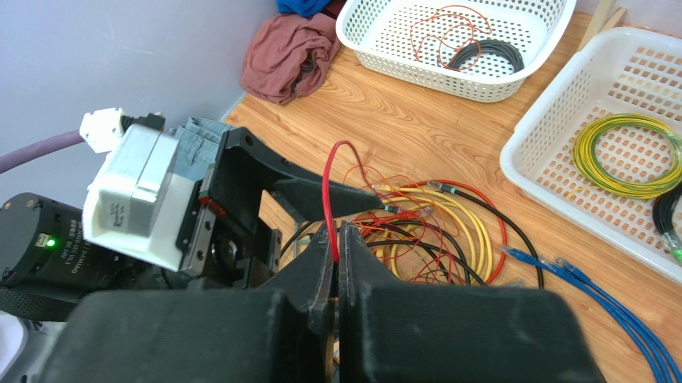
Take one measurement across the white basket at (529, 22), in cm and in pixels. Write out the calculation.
Real size ≈ 29.4 cm
Edge pixels: (354, 51), (551, 51)
Apparent size = 551 − 354 = 197 px
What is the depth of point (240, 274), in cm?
22.7
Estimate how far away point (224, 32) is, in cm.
68.3
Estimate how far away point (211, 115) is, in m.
0.762
